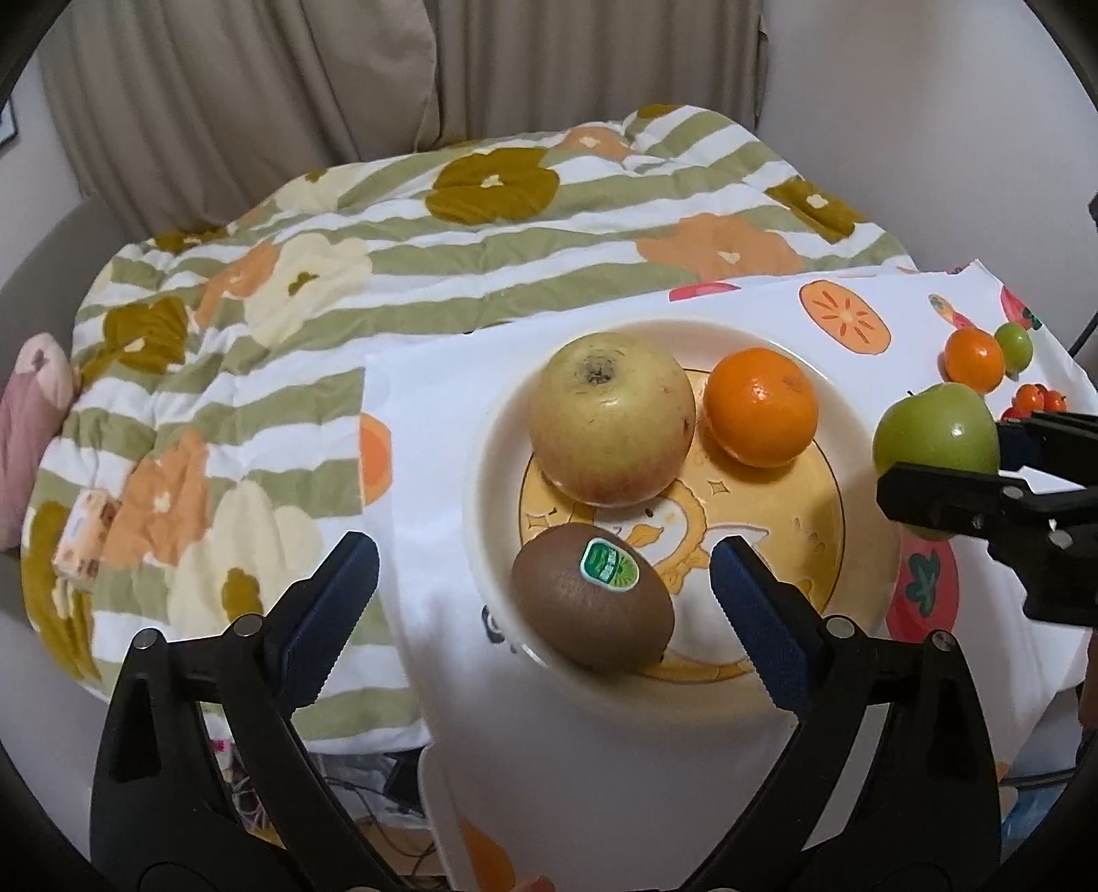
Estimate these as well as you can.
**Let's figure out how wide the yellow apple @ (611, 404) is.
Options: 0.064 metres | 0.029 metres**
0.064 metres

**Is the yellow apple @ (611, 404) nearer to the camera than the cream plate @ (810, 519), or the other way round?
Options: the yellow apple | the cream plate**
the yellow apple

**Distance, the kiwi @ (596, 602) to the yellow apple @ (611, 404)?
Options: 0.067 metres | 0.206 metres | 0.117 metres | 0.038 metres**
0.067 metres

